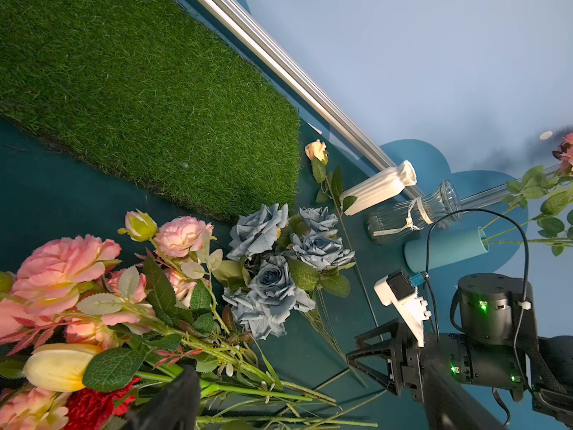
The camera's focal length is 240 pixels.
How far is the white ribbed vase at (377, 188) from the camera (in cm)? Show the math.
True size: about 5.7 cm
Edges: (372, 176), (383, 200)
Apparent size = sqrt((383 - 372)^2 + (200 - 176)^2) = 26 px
Distance = focal length * true size / apparent size = 240 * 5.7 / 26 = 52.6 cm
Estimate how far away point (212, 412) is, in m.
0.295
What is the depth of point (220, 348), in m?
0.280
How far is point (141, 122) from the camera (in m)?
0.320
